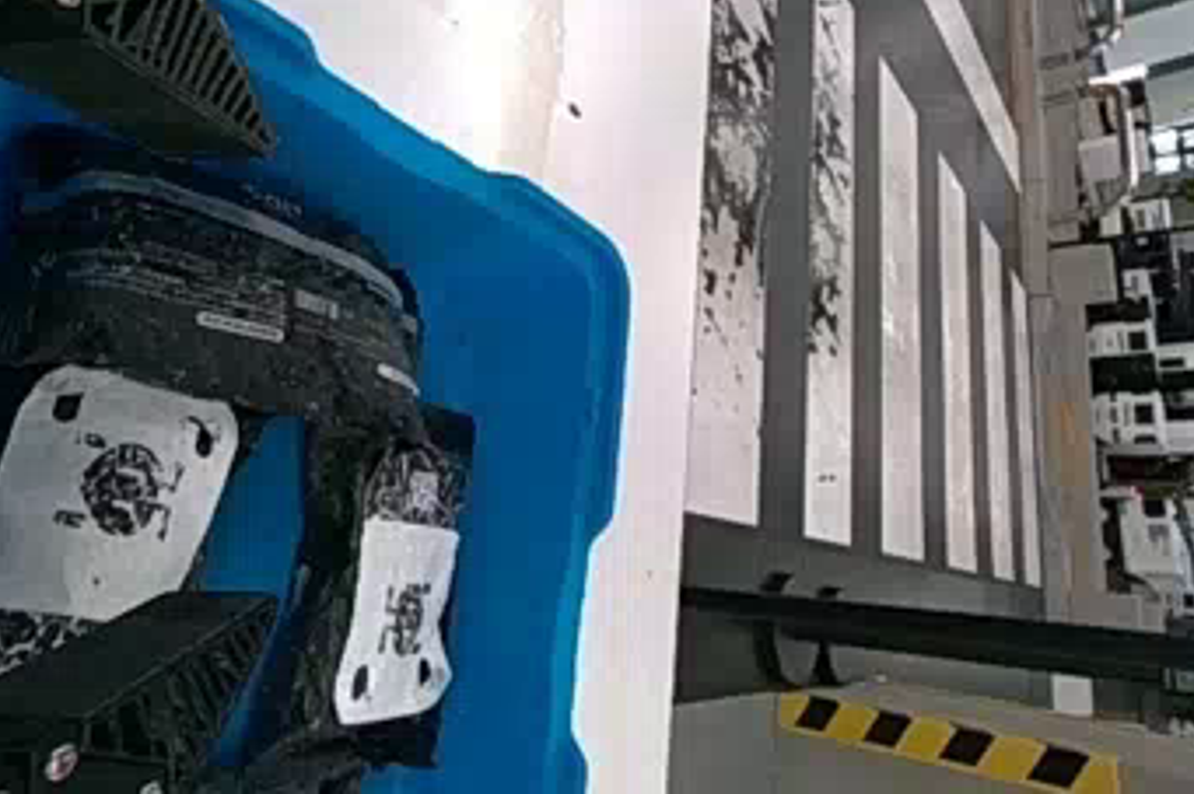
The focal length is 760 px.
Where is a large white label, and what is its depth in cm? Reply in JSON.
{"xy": [117, 456], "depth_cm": 19.8}
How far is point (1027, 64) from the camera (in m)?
6.16
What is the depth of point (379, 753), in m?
0.26
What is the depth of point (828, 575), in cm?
249.6
